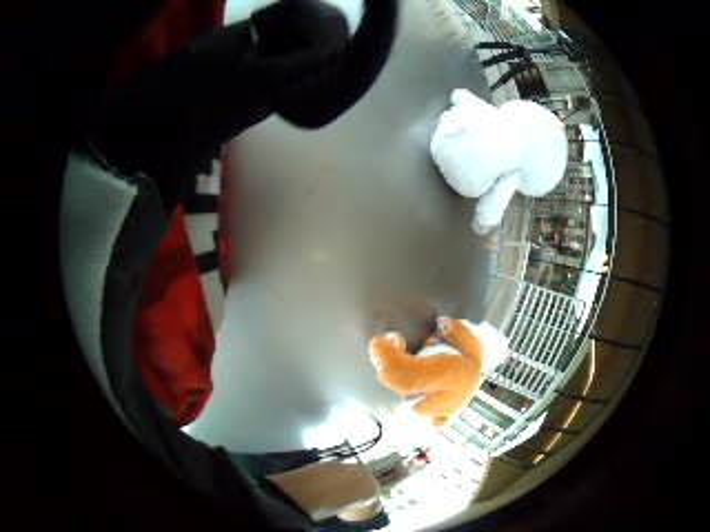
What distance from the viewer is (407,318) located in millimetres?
157

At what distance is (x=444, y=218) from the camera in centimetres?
16.0

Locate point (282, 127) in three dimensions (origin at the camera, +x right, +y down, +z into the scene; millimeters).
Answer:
(-49, -82, 83)

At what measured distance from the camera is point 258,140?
79mm

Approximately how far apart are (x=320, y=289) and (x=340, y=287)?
1.5 cm

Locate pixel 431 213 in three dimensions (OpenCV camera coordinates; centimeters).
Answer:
(6.8, -4.1, 15.1)

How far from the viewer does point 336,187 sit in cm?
10.7

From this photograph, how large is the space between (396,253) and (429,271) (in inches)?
1.93

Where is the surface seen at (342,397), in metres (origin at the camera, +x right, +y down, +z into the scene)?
(-0.019, 0.152, 0.143)

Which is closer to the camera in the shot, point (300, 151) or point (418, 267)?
point (300, 151)

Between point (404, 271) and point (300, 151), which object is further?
point (404, 271)

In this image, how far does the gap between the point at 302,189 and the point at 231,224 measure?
0.050 m

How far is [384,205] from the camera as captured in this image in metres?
0.126

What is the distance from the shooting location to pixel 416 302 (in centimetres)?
15.9

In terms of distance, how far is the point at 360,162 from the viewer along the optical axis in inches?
4.35

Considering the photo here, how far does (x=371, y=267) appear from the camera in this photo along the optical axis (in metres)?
0.131

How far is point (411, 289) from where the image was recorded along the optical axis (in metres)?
0.155

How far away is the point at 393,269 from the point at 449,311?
112 millimetres

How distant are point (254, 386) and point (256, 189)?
15.8 centimetres

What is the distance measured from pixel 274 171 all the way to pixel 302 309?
0.093m

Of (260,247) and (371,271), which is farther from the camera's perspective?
(371,271)
